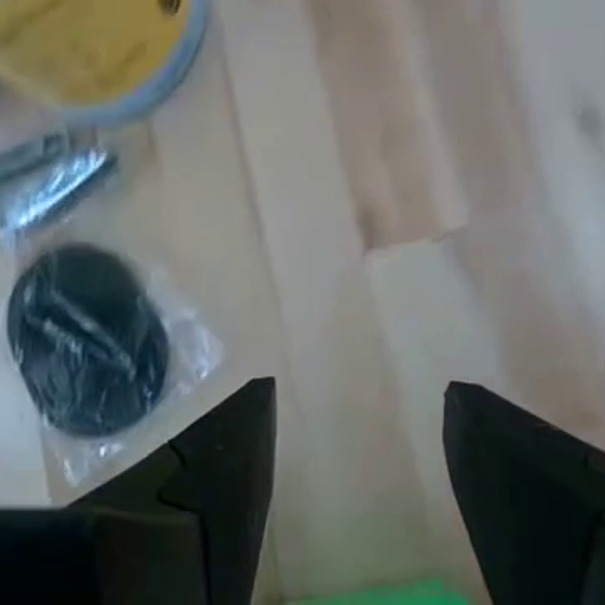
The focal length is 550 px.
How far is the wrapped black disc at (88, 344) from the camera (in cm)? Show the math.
Physical span ≈ 9.2 cm
Edge pixels: (43, 254), (129, 425)
Apparent span = √((129 − 43)² + (425 − 254)²) = 191 px
Distance = focal length × physical span / apparent span = 550 × 9.2 / 191 = 26.5 cm
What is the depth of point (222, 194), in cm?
25.8
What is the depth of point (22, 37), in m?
0.201
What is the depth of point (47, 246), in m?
0.276
